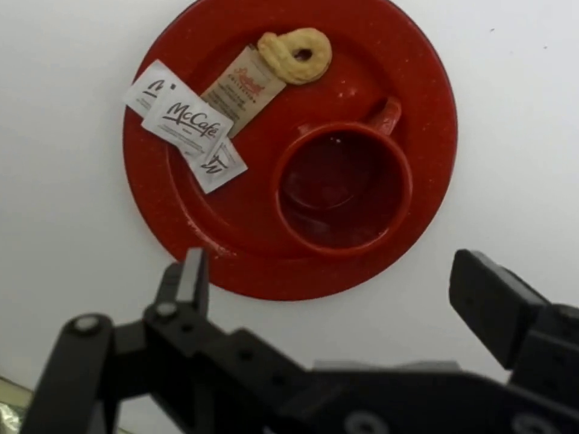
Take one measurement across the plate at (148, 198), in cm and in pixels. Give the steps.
Actual size ≈ 26.2 cm
Edges: (123, 150), (456, 150)
Size in pixels = 456 - 123 = 333 px
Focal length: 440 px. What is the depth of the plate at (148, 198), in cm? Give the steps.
Distance from the camera = focal length · actual size / size in pixels = 440 · 26.2 / 333 = 34.6 cm
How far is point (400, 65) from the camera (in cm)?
32.8
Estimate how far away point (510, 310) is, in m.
0.13
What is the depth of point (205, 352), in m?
0.09
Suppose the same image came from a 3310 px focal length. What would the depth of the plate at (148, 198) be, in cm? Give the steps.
Distance from the camera = focal length · actual size / size in pixels = 3310 · 26.2 / 333 = 260.4 cm
